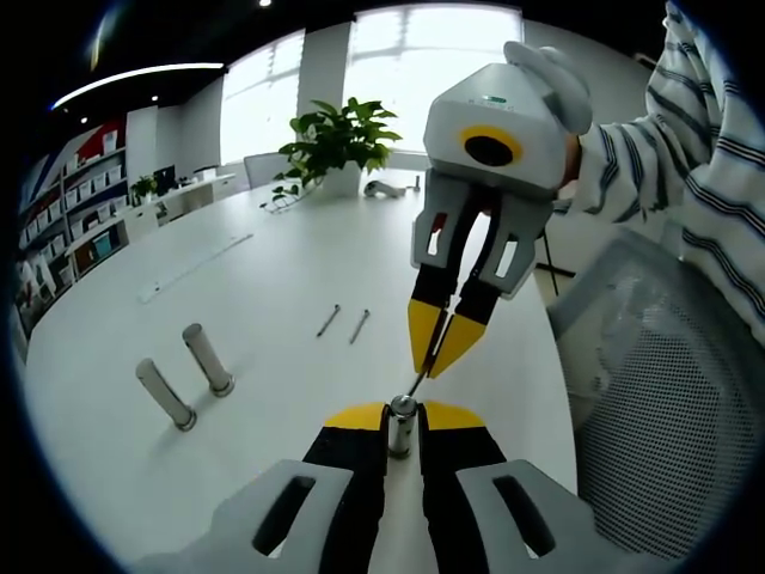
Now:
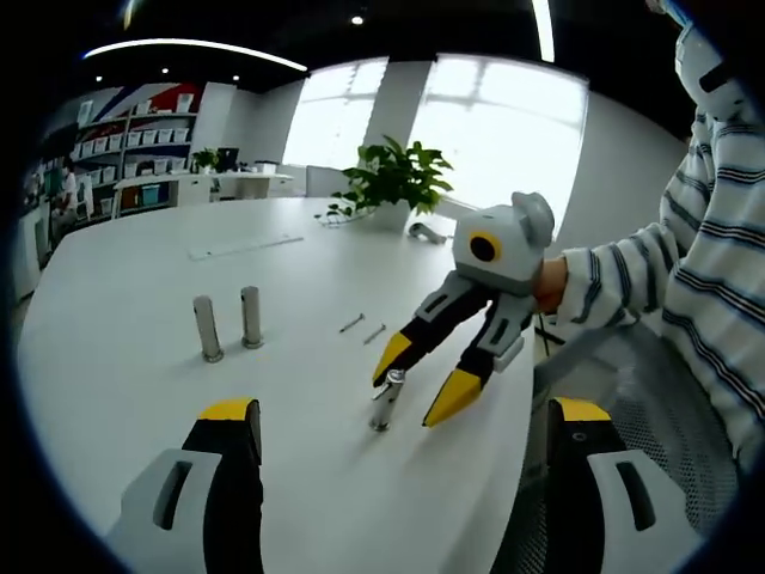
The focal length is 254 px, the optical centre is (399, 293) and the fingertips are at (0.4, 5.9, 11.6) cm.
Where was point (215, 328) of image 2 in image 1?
[172, 390]
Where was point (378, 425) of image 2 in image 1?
[398, 453]
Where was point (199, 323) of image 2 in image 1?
[151, 392]
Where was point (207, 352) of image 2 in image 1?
[176, 420]
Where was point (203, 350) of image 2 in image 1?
[173, 419]
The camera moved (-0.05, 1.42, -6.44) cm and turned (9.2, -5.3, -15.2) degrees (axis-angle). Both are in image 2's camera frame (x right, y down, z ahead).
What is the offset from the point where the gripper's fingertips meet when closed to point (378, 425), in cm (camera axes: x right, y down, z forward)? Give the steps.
In image 1: (398, 453)
Lens distortion: too large to triangulate
Depth by eye ≈ 19.1 cm
Right of the camera ≈ -1.8 cm
Down from the camera ≈ 11.0 cm
Offset = (right, down, depth) − fingertips = (-1.8, 11.0, 19.1) − (0.4, 5.9, 11.6) = (-2.2, 5.1, 7.5) cm
If I closed now, would that point be between the fingertips? no
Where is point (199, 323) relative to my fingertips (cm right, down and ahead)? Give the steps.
In image 1: (151, 392)
Lens distortion: too large to triangulate
Depth by eye ≈ 17.7 cm
Right of the camera ≈ -18.3 cm
Down from the camera ≈ 2.7 cm
Offset = (right, down, depth) − fingertips = (-18.3, 2.7, 17.7) − (0.4, 5.9, 11.6) = (-18.7, -3.2, 6.1) cm
If I closed now, would that point be between the fingertips? no
